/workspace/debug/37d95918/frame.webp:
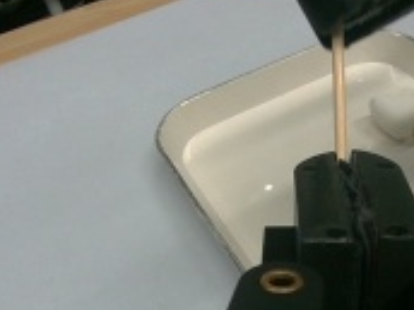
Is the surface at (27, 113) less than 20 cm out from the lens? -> No.
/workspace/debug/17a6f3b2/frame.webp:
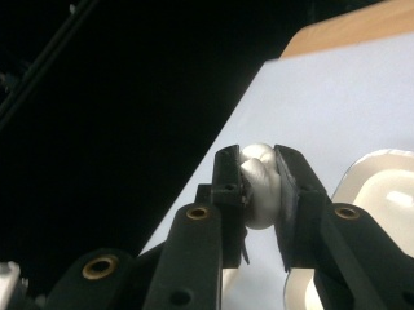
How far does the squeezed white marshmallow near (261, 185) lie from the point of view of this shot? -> 9.1 cm.
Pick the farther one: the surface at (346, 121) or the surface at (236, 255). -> The surface at (346, 121).
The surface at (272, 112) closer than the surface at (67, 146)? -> Yes.
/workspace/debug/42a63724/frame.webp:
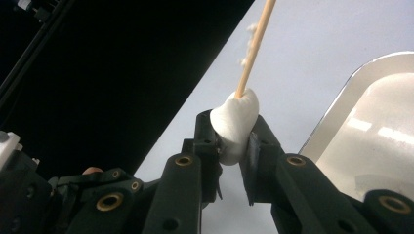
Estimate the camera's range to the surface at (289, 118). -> 23.2 cm.
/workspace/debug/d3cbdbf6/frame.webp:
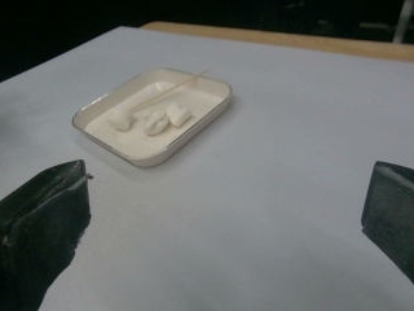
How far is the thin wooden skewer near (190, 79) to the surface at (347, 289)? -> 28.3 cm.
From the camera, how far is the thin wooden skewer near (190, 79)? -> 36.3 cm.
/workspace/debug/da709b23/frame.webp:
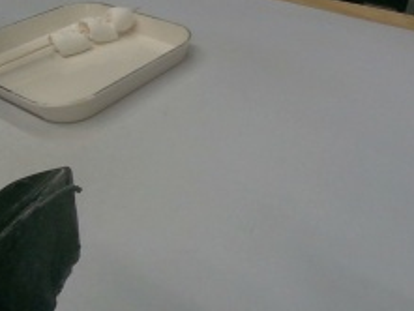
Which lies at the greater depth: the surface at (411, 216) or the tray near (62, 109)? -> The tray near (62, 109).
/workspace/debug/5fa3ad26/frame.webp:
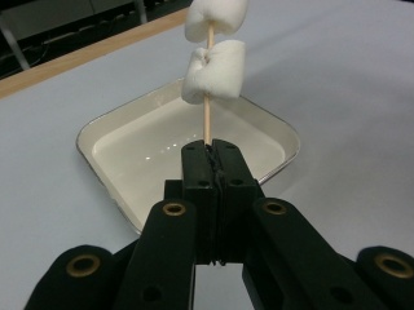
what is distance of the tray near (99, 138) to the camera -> 25.9 cm.
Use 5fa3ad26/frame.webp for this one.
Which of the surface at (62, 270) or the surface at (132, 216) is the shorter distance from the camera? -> The surface at (62, 270).
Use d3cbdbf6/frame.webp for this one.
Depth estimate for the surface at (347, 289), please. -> 16.5 cm.
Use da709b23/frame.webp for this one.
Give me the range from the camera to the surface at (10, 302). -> 6.7 cm.
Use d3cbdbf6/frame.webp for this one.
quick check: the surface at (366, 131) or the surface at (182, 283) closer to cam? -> The surface at (182, 283).
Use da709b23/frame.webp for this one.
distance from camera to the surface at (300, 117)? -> 27.6 cm.
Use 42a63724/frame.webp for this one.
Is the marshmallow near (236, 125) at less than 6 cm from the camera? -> No.
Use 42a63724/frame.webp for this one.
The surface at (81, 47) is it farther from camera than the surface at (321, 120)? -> Yes.
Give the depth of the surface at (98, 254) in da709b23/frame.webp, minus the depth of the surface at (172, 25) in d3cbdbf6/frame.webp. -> -47.0 cm.
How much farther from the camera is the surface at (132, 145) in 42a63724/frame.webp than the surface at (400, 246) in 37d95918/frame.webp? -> 93.5 cm.
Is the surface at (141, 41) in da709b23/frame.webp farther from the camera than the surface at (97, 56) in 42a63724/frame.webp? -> No.
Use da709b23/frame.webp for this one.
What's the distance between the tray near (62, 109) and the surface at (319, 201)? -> 16.9 cm.
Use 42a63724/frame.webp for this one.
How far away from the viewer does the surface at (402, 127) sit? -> 15.3 cm.
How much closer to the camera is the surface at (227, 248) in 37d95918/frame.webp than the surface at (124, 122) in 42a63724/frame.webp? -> 76.8 cm.
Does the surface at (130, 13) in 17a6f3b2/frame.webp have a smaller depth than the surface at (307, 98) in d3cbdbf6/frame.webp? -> No.
